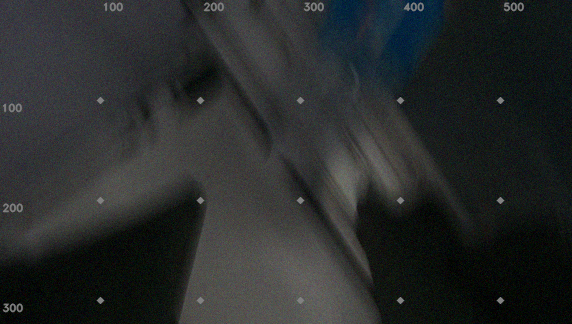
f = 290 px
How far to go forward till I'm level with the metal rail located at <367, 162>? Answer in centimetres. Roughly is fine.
About 6 centimeters
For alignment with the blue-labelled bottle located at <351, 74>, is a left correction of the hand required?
No
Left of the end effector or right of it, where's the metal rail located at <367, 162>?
Right
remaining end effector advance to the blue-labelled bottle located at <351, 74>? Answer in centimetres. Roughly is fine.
About 5 centimeters
